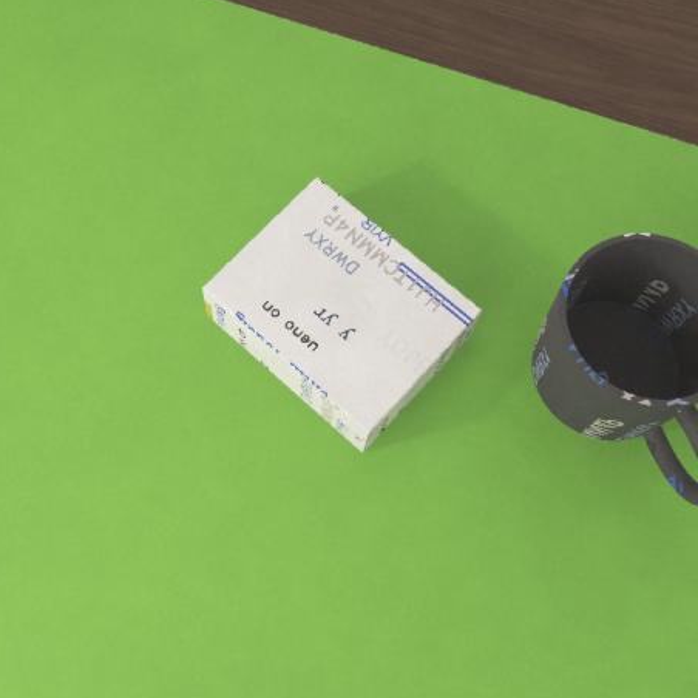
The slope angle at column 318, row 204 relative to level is 0°.
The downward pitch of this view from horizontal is 70°.
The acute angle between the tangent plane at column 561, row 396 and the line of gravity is 4°.
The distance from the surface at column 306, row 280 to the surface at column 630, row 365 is 6.7 inches.
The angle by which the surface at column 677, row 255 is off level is 87°.
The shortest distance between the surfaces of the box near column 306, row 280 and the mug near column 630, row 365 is 1.2 inches.
